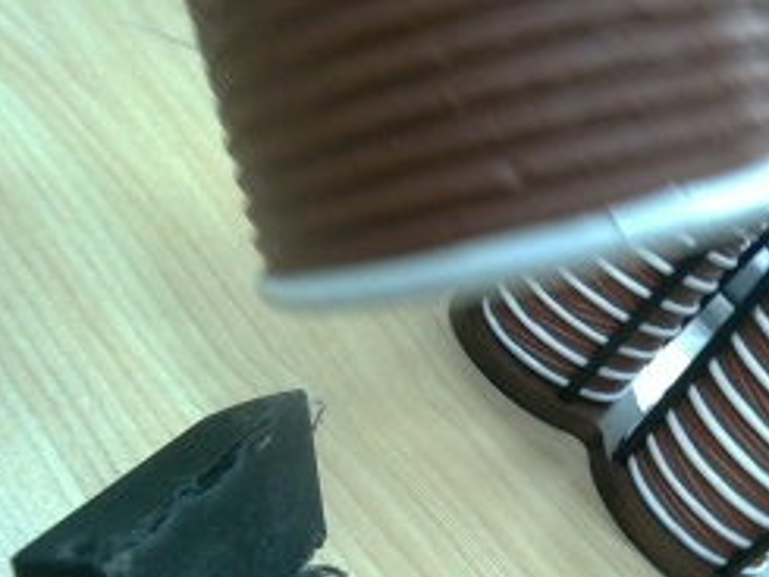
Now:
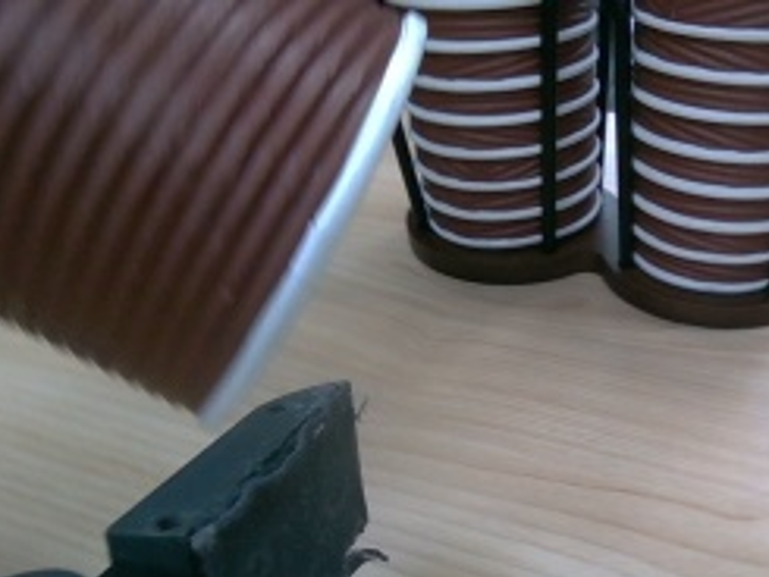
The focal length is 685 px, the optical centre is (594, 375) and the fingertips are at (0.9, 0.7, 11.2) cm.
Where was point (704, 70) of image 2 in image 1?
out of view
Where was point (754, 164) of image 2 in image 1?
out of view
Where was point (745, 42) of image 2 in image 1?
out of view
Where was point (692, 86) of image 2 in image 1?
out of view
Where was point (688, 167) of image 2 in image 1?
[735, 423]
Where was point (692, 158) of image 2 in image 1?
[743, 418]
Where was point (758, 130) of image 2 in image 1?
out of view
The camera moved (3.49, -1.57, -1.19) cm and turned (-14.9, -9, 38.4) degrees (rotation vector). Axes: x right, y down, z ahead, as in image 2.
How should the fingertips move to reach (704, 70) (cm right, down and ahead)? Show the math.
Match in image 1: out of view, so can't triangulate
Depth ≈ 23.4 cm
Right of the camera = (x − centre x) × depth ÷ focal length = (704 − 594) × 23.4 ÷ 685 = 3.8 cm
Down from the camera = (y − centre y) × depth ÷ focal length = (70 − 375) × 23.4 ÷ 685 = -10.4 cm
Offset = (right, down, depth) − fingertips = (3.8, -10.4, 23.4) − (0.9, 0.7, 11.2) = (2.9, -11.1, 12.2) cm
If I closed now, would that point be between the fingertips? no
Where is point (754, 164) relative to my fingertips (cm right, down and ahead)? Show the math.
Match in image 1: out of view, so can't triangulate
Depth ≈ 25.0 cm
Right of the camera = (x − centre x) × depth ÷ focal length = (754 − 594) × 25.0 ÷ 685 = 5.8 cm
Down from the camera = (y − centre y) × depth ÷ focal length = (164 − 375) × 25.0 ÷ 685 = -7.7 cm
Offset = (right, down, depth) − fingertips = (5.8, -7.7, 25.0) − (0.9, 0.7, 11.2) = (4.9, -8.4, 13.8) cm
If I closed now, would that point be between the fingertips? no
